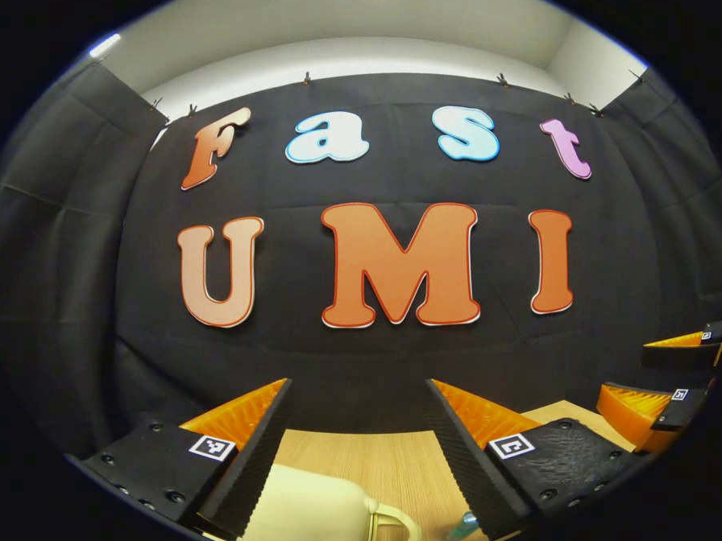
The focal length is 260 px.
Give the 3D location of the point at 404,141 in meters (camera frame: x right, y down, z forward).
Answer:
(0.123, -0.416, 0.641)

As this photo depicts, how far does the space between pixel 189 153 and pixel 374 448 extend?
121.5 cm

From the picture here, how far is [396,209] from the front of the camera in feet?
2.047

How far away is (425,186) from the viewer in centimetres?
62.9

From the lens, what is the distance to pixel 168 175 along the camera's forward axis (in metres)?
0.663

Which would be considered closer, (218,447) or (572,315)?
(218,447)

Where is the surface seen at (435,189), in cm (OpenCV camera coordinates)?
(19.6, -24.1, 62.7)

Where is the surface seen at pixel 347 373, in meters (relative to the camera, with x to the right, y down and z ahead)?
(-0.034, 0.302, 0.620)

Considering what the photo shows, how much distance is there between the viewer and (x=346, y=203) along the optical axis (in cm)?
63.1

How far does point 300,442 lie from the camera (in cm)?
58.5

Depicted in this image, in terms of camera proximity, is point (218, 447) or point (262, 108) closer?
point (218, 447)

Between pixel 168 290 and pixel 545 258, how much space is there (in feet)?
3.657

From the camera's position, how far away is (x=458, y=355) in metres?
0.605

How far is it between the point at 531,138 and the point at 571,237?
0.387 meters

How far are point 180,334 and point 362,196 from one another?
0.717 meters

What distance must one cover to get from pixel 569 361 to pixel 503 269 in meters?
0.447

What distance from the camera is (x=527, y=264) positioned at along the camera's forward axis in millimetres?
591

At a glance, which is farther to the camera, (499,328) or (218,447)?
(499,328)

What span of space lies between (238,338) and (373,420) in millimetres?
463

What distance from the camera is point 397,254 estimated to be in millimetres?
613

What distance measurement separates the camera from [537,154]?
602 millimetres
